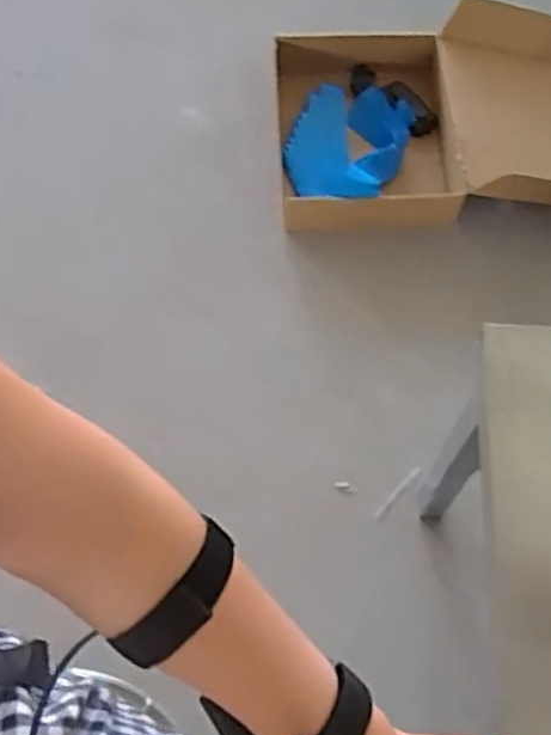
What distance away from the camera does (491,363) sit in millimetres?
583

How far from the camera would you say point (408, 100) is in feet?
3.925

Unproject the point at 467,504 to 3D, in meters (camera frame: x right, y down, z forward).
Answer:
(0.246, 0.168, 0.956)

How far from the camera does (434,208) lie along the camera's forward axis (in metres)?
1.088

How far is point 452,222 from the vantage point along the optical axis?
1107 mm

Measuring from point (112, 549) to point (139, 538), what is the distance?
12 mm

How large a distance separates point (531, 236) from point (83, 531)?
928 mm

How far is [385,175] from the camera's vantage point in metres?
1.170

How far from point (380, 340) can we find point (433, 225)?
0.189 meters

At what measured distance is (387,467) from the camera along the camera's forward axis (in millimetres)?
1006

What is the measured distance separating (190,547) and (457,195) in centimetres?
84.7

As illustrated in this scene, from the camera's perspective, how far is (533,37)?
1.172 m

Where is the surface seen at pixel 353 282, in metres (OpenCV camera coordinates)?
(0.121, -0.133, 1.131)

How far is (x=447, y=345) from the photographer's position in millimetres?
1073

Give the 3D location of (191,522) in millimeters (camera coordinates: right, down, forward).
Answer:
(-37, 70, 363)

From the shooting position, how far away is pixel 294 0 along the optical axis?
54.85 inches
